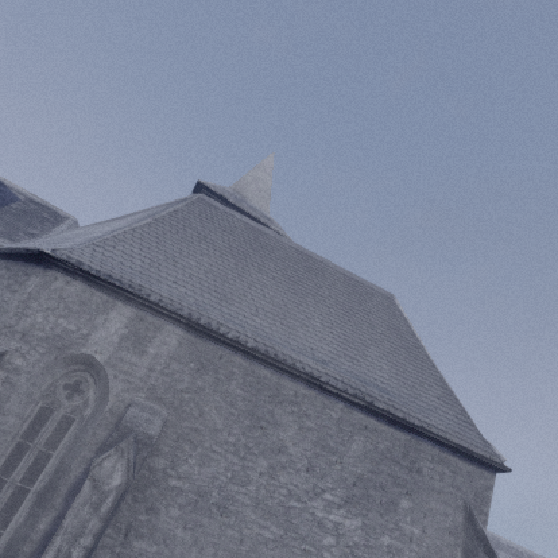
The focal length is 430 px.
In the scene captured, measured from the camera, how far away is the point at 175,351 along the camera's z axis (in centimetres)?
836

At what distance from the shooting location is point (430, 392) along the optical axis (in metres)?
9.90

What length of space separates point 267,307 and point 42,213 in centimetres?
1068

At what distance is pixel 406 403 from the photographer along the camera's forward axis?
9.07 m

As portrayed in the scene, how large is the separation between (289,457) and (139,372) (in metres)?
3.15

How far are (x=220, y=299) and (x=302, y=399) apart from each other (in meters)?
2.82

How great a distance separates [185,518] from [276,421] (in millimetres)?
2222

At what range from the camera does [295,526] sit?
7494 millimetres

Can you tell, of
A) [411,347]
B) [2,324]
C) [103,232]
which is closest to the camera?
[2,324]

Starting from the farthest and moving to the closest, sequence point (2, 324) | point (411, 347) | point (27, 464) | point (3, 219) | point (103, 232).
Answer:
point (3, 219)
point (411, 347)
point (103, 232)
point (2, 324)
point (27, 464)

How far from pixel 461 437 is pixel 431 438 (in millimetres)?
869

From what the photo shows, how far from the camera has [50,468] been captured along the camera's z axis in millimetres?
7440

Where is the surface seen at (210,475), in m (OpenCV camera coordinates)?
(-1.16, 3.48, 7.60)

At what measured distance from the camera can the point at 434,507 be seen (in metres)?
8.08

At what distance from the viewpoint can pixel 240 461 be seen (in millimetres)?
7773

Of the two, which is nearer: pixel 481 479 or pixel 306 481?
pixel 306 481

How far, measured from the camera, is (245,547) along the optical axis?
7.22 metres

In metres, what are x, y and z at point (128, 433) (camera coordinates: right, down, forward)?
(-2.32, 2.45, 7.00)

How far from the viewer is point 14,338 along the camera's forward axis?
7929mm

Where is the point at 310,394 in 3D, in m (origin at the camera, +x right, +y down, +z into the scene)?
(0.67, 2.34, 8.53)

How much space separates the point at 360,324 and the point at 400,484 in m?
4.32

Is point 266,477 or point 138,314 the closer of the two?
point 266,477

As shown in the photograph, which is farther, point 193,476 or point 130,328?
point 130,328
